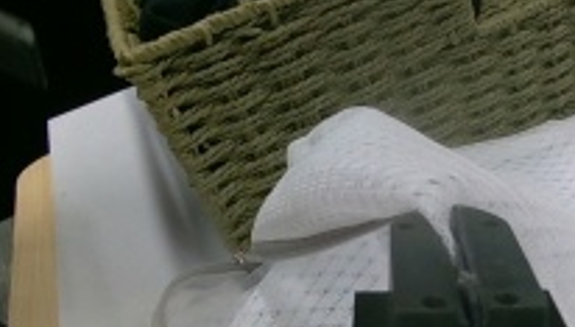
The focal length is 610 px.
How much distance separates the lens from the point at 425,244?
9.9cm

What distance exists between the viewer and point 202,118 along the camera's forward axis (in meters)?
0.265

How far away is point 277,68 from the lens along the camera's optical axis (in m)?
0.266

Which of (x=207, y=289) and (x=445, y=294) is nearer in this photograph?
(x=445, y=294)

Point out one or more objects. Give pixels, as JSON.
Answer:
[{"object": "mesh", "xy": [358, 169]}]

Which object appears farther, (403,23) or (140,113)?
(140,113)

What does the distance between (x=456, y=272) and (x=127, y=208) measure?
1.074ft

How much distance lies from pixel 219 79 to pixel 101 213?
175 millimetres

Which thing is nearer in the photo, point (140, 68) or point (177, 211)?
point (140, 68)

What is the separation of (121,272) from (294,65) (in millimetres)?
157

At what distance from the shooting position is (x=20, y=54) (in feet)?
0.914

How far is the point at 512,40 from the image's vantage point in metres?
0.291

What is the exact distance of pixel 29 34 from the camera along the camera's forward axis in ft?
0.896

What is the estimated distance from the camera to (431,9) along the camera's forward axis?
27.3 centimetres

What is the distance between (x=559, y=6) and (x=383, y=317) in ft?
0.852

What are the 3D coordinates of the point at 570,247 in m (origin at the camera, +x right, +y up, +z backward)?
(0.115, -0.034, -0.230)

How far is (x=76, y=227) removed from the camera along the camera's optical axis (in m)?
0.393

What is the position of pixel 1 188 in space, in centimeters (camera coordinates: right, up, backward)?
(-61.3, -6.1, -143.9)
